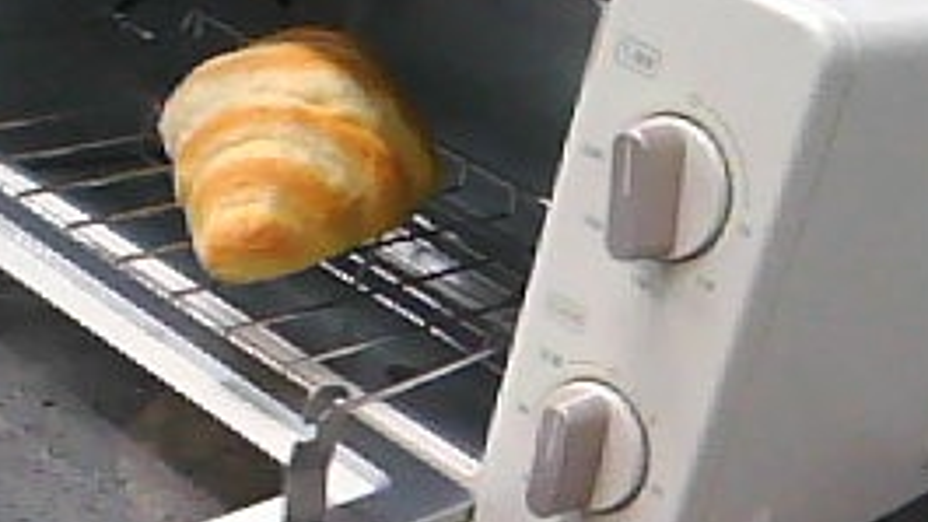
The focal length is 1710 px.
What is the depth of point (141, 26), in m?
0.658
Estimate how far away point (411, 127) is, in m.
0.530
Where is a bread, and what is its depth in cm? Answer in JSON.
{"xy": [295, 141], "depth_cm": 50.0}
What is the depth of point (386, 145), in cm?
51.9
